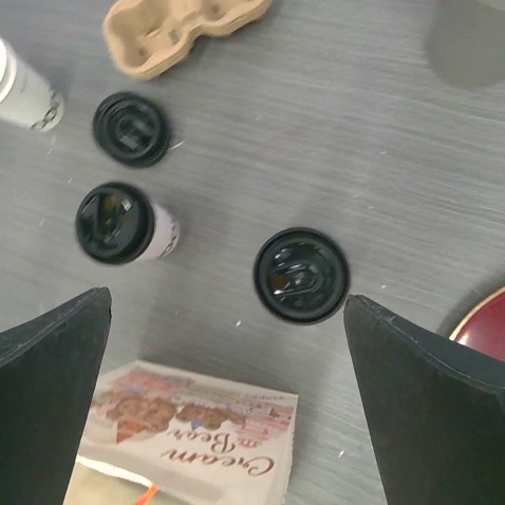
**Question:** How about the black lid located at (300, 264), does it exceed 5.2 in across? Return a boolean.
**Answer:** false

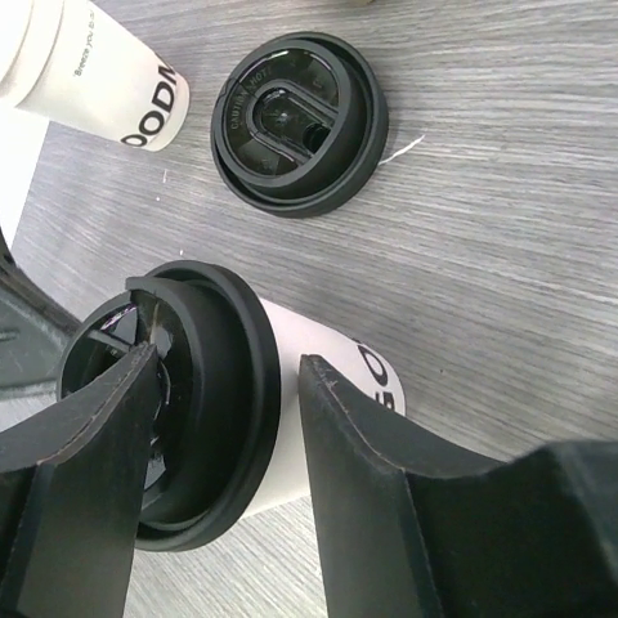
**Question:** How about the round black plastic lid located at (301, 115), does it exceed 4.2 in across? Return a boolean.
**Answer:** false

